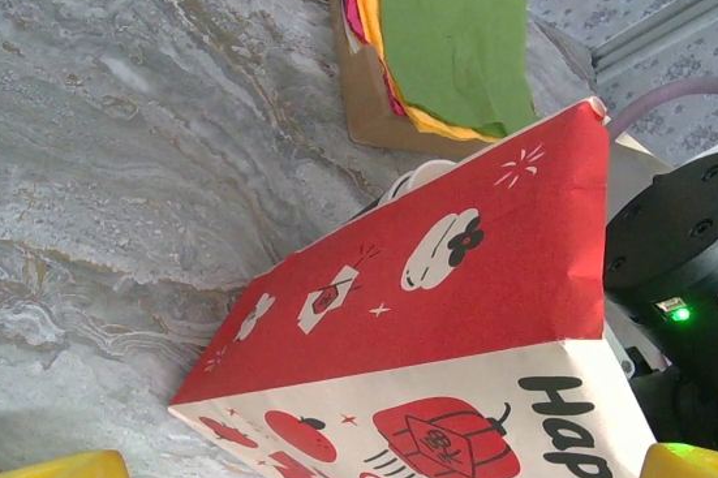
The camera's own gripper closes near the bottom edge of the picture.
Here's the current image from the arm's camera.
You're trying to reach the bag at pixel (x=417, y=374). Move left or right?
Right, no doubt.
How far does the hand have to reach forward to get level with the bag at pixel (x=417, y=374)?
Around 0.050 m to go.
